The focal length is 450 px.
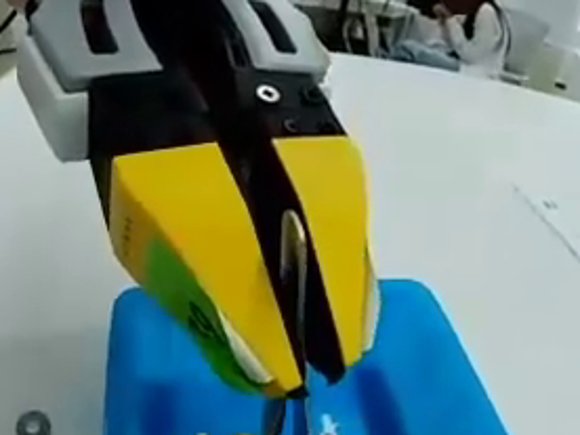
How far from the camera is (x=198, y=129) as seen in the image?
0.273 feet

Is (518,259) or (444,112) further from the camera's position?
(444,112)

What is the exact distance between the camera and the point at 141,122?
0.080m

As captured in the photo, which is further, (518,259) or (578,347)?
(518,259)

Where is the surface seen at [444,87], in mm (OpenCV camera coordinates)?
(253, -217, 681)

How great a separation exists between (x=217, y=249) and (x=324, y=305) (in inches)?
0.84

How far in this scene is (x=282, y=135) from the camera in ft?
0.298

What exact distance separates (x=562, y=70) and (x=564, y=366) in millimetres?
3723

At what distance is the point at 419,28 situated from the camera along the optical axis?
7.037 feet

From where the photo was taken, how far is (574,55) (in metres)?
2.665

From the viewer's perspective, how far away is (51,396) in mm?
160

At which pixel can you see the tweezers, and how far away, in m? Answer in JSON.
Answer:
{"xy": [291, 270], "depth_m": 0.081}

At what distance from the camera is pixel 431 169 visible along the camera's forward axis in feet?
1.301

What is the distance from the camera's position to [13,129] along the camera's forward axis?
1.208 ft

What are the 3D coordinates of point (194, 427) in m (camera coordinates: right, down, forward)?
(-0.038, 0.083, 0.160)

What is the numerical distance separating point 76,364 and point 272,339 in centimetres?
14.8

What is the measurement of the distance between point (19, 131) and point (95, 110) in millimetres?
368

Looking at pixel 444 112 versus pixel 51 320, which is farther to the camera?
pixel 444 112
